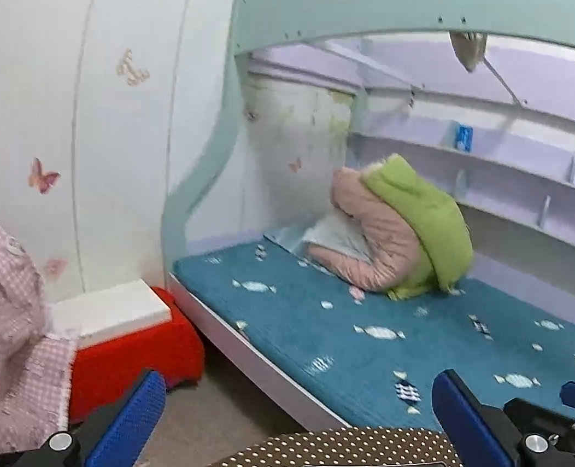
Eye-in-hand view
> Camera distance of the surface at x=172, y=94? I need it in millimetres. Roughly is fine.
Somewhere near 1229 mm.
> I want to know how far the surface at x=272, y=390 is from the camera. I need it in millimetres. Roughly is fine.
Approximately 930 mm.
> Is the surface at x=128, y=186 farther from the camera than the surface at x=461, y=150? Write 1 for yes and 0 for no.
0
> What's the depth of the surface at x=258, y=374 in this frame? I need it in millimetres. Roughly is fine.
Roughly 970 mm.
